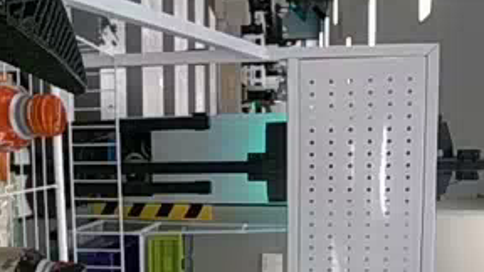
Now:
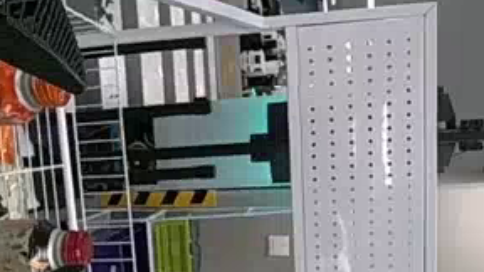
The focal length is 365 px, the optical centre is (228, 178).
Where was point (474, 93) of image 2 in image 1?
[471, 119]
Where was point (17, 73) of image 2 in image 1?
[13, 99]
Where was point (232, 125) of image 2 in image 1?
[230, 142]
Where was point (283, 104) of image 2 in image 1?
[282, 125]
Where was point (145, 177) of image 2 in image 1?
[140, 189]
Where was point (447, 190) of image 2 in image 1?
[442, 216]
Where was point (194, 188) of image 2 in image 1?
[189, 202]
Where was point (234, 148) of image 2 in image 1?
[231, 166]
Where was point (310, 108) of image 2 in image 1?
[308, 141]
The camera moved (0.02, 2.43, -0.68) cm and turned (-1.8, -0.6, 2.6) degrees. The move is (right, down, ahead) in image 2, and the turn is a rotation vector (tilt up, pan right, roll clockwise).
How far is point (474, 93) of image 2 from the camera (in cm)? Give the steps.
In image 1: (471, 119)
Lens distortion: small
Corrected for the turn = (471, 119) rotated by (1.8, 0.6, -2.6) degrees = (475, 95)
Shift in y = 95 - 93 = 2 px, too small to triangulate
Depth by eye ~ 266.0 cm
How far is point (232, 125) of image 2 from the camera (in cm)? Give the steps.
In image 1: (230, 142)
Lens distortion: small
Corrected for the turn = (230, 142) rotated by (1.8, 0.6, -2.6) degrees = (232, 130)
Shift in y = 130 - 125 = 5 px, too small to triangulate
Depth by eye ~ 227.6 cm
